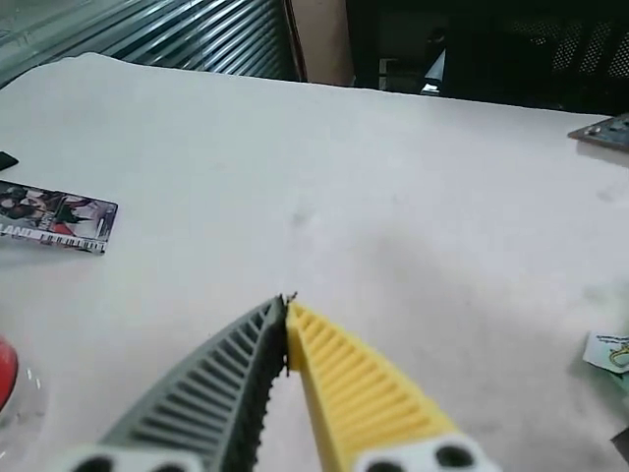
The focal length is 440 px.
sensor-to-pixel x=146, y=454 distance ... 7.5 cm
nearest pick (pixel x=318, y=200, pixel x=401, y=370) ... pixel x=401, y=370
proximity winner pixel x=46, y=55 vs pixel x=379, y=221 ... pixel x=379, y=221
range pixel x=379, y=221 to pixel x=146, y=454 ... 24.3 cm
pixel x=251, y=268 z-depth ... 27.4 cm
pixel x=408, y=62 distance from viewpoint ... 148.7 cm
estimated 3D distance, pixel x=401, y=370 to pixel x=318, y=200 ... 14.3 cm
